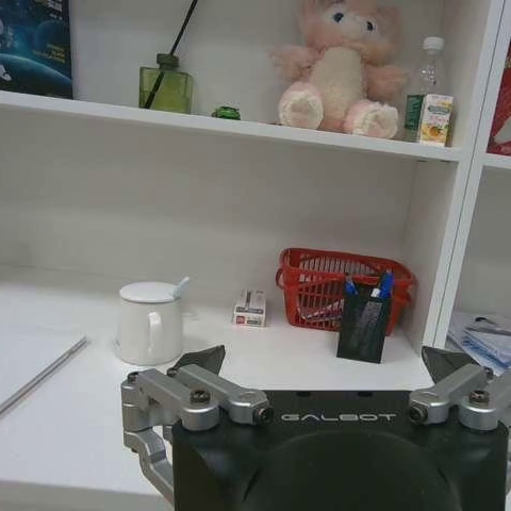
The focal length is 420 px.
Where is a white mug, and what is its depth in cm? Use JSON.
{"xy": [148, 323], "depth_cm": 55.8}
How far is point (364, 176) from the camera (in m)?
0.872
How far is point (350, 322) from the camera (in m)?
0.657
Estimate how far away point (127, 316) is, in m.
0.559
